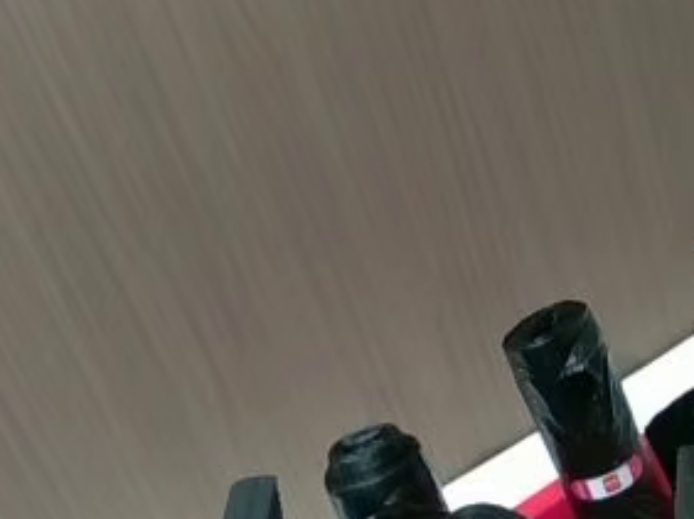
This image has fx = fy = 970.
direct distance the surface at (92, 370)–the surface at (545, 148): 298 mm
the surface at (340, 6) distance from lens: 544 mm
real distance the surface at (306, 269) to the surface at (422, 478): 198 mm
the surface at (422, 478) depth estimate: 396 mm
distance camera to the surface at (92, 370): 534 mm
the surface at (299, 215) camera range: 560 mm
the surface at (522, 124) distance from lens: 598 mm
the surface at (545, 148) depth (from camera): 606 mm
